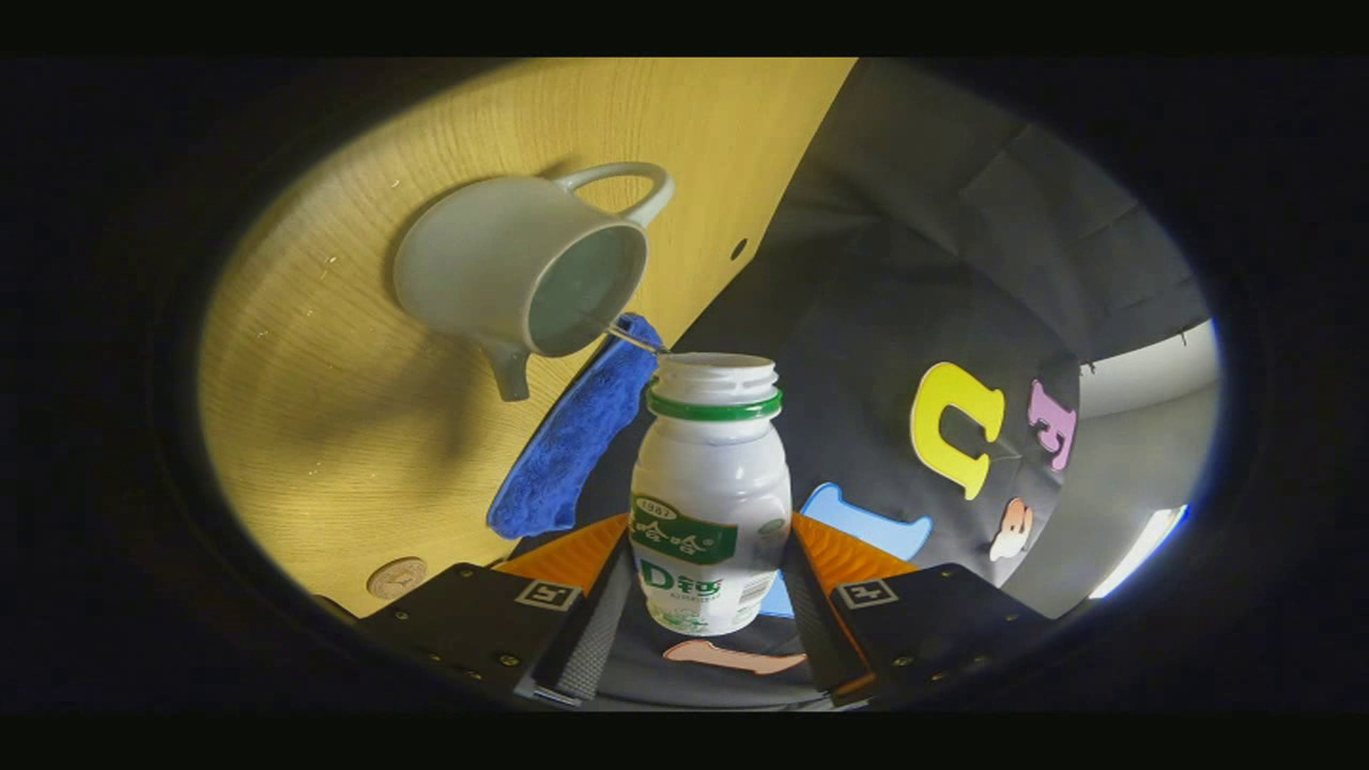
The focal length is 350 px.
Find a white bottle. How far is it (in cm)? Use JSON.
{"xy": [710, 509], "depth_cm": 10.0}
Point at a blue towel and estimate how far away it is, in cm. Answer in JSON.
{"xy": [596, 407], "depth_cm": 33.8}
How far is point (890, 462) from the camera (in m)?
0.513
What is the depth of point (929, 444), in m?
0.517
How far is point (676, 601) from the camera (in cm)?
12.1
